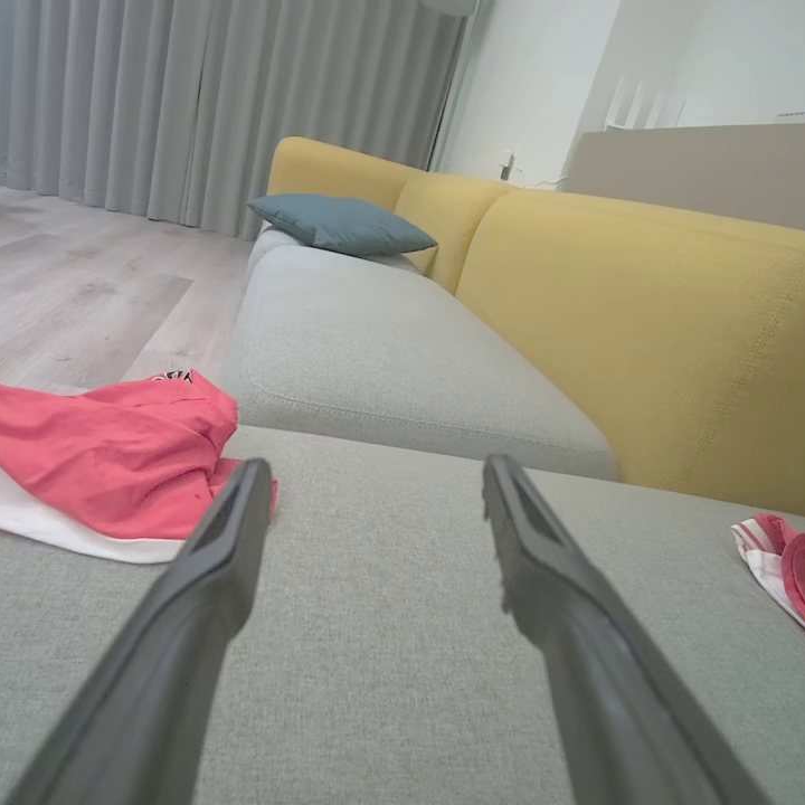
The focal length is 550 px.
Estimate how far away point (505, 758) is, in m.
0.243
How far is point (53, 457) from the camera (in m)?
0.319
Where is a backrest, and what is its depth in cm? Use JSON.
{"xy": [728, 333], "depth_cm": 69.4}
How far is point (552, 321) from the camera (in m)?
1.111
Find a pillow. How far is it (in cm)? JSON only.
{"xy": [341, 225], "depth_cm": 169.1}
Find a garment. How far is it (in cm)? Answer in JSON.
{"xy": [92, 471], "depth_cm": 30.8}
